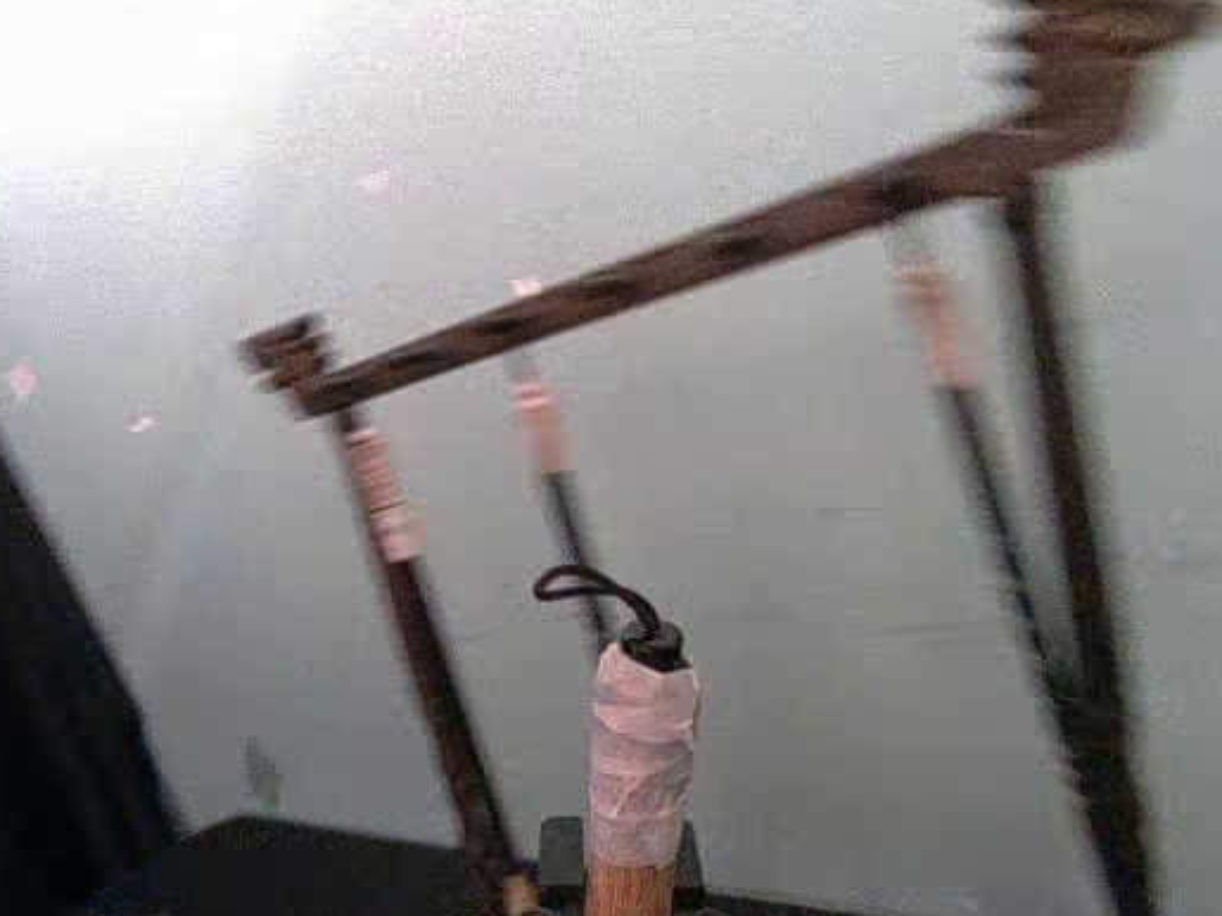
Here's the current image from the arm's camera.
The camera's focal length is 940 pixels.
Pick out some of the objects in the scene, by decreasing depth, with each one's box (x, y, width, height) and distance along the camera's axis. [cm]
- black stick with tape: [505, 351, 110, 304]; 28.5 cm
- black stick with tape: [887, 216, 181, 501]; 20.3 cm

